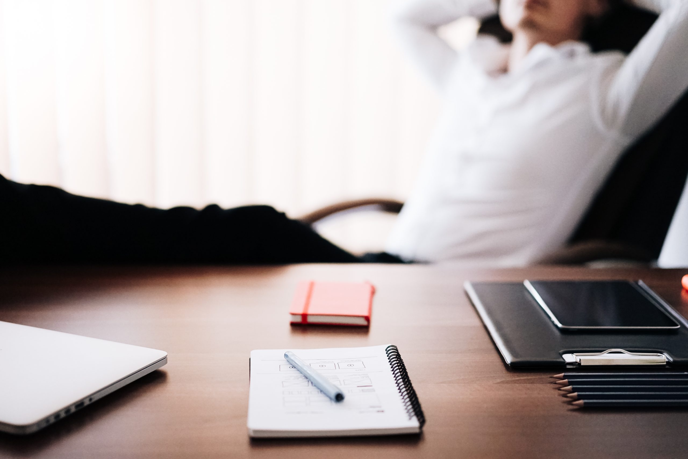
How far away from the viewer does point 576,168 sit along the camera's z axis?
124 centimetres

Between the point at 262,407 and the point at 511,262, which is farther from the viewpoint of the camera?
the point at 511,262

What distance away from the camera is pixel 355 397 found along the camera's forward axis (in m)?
0.53

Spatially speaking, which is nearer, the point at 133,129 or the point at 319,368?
the point at 319,368

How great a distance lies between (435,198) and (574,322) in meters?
0.73

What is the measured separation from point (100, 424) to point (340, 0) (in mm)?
1680

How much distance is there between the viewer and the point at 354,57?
1904 mm

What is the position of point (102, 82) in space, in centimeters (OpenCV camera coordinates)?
(-82, -50, 185)

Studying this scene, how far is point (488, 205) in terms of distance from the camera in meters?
1.31

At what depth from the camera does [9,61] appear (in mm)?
1812

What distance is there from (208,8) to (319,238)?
1.20 m

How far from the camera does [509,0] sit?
1436 millimetres

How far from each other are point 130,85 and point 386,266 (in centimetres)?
132

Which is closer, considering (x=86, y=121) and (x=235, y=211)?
(x=235, y=211)

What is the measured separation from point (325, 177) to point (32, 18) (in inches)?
43.1

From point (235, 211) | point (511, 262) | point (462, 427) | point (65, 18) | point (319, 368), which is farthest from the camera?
point (65, 18)

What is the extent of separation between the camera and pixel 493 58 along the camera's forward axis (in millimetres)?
1498

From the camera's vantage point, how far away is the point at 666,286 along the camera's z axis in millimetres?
879

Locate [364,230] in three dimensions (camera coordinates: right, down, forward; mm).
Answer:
(78, 3, 2098)

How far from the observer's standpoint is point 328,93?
1922 mm

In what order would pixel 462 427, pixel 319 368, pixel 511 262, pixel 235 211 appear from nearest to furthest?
pixel 462 427, pixel 319 368, pixel 235 211, pixel 511 262

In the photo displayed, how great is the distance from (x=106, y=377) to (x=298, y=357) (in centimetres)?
20

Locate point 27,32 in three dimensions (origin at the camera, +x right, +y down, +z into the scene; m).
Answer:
(-1.04, -0.65, 1.79)
